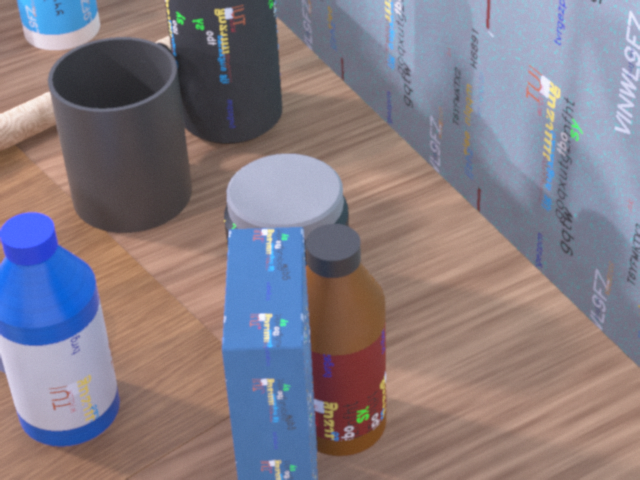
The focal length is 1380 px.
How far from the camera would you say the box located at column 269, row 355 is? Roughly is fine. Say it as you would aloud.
sixty-five centimetres
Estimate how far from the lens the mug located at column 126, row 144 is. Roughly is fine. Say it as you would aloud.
ninety-four centimetres
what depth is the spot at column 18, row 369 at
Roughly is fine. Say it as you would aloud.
eighty centimetres
